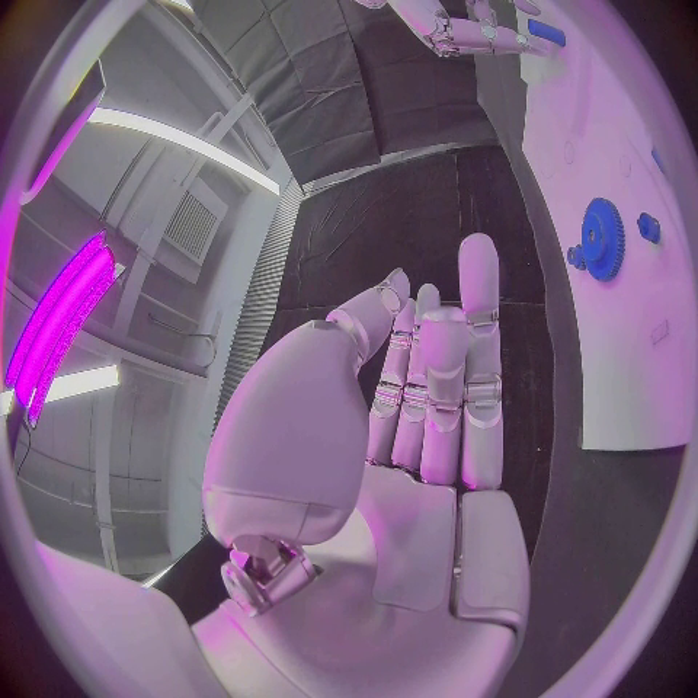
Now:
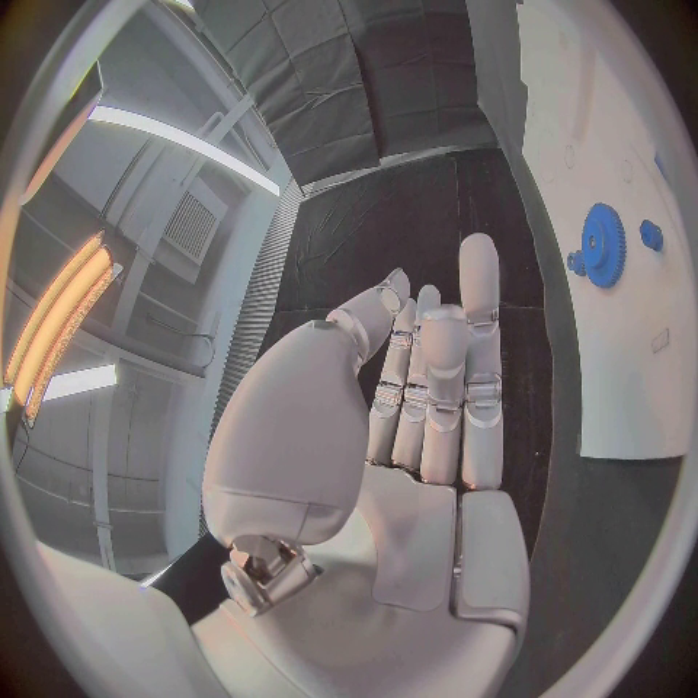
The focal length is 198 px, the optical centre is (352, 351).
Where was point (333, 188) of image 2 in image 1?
[333, 186]
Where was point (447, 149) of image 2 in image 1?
[447, 146]
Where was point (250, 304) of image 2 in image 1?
[252, 303]
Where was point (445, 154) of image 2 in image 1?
[445, 151]
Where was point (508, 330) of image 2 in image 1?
[508, 327]
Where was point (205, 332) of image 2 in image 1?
[207, 332]
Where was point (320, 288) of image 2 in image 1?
[321, 286]
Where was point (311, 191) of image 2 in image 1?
[312, 189]
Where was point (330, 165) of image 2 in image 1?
[330, 163]
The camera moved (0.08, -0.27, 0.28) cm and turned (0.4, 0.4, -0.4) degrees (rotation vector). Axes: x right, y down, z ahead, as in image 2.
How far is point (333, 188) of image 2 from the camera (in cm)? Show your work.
Match in image 1: (333, 186)
Lens distortion: too large to triangulate
Depth by eye ≈ 119.0 cm
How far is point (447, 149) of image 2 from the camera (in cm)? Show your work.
Match in image 1: (447, 146)
Lens distortion: too large to triangulate
Depth by eye ≈ 87.3 cm
